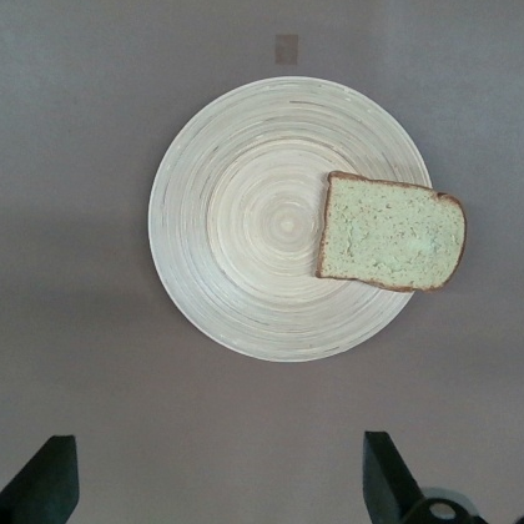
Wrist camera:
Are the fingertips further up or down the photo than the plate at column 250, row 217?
down
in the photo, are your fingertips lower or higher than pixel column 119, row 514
higher
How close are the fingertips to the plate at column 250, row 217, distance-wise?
38.9 cm
